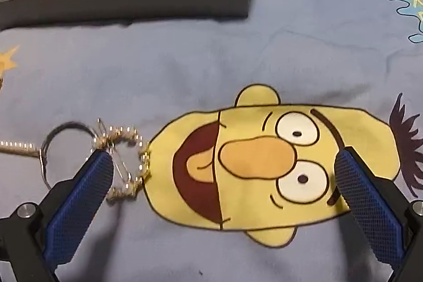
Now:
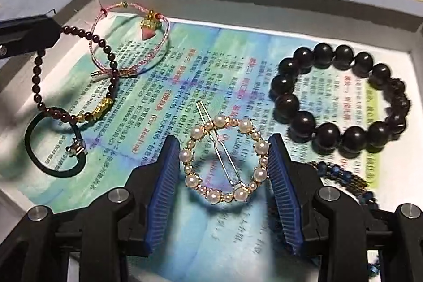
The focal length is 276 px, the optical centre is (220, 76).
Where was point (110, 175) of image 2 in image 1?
hidden
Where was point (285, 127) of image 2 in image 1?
out of view
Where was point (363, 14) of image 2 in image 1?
out of view
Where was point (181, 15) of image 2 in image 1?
out of view
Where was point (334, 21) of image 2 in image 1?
out of view
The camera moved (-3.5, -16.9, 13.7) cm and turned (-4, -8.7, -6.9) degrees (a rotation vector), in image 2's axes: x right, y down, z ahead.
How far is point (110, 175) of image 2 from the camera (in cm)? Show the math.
Same point in image 1: hidden, so can't triangulate
Depth: about 13.7 cm
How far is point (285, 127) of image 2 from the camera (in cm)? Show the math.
Same point in image 1: out of view, so can't triangulate
Depth: about 15.1 cm
